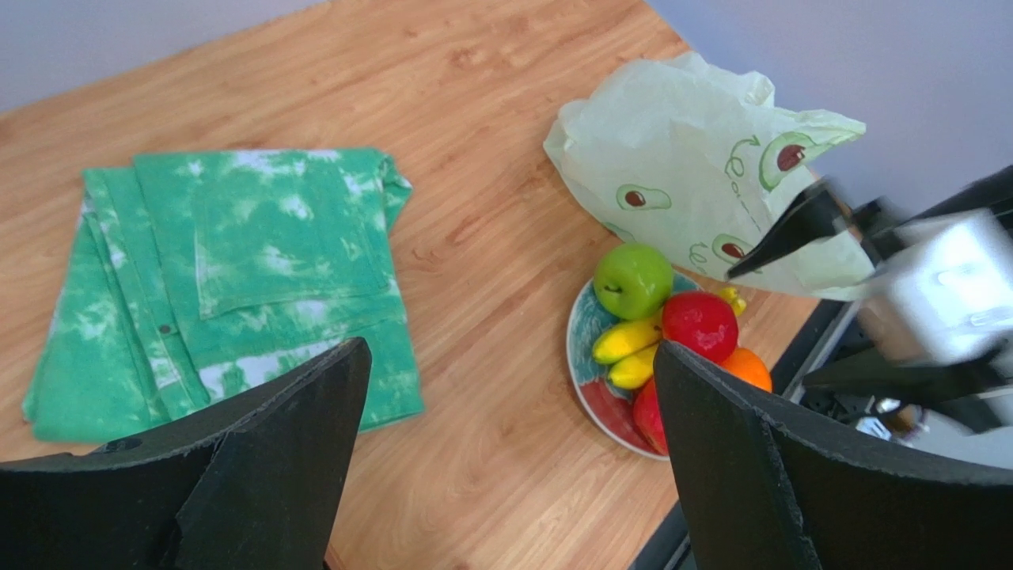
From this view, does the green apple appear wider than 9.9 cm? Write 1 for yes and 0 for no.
0

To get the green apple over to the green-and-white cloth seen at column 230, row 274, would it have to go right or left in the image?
left

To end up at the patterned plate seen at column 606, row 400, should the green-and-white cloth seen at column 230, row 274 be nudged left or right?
right

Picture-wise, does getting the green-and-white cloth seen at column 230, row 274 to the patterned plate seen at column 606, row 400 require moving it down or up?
down

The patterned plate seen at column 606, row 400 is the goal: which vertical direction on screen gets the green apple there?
down

